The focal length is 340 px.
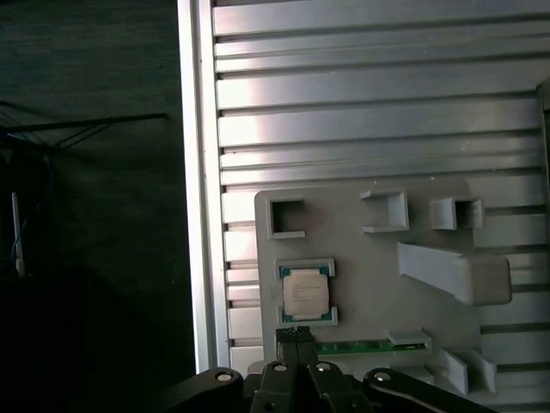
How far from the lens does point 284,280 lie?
33.0 cm

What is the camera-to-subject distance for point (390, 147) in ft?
1.157

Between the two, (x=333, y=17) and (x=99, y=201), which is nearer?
(x=333, y=17)

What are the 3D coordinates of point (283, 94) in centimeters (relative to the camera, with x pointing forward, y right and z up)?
(35.8, 1.0, 12.1)

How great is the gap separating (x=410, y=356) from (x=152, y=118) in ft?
3.780

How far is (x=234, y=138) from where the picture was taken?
0.358 metres

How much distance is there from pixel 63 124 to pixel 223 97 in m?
0.880

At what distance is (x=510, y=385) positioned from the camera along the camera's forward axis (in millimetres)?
339

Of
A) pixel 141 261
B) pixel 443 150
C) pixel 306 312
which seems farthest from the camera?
pixel 141 261

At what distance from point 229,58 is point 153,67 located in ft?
3.348

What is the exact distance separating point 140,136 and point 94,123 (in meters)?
0.178

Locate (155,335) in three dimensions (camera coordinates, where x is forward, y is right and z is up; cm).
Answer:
(120.3, -41.6, -44.3)

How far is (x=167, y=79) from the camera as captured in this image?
1.231 m

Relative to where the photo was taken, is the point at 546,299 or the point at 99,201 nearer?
the point at 546,299

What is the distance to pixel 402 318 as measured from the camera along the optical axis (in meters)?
0.340

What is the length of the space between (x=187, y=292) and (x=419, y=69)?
3.470ft

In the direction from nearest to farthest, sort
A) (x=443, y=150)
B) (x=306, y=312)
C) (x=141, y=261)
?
(x=306, y=312), (x=443, y=150), (x=141, y=261)

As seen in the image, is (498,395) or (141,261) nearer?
(498,395)

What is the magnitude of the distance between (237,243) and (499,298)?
231 mm

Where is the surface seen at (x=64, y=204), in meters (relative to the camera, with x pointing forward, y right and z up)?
(1.219, -0.754, 0.020)

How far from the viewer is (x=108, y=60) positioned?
48.84 inches

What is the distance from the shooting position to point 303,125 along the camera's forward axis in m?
0.356

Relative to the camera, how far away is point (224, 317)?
353 millimetres
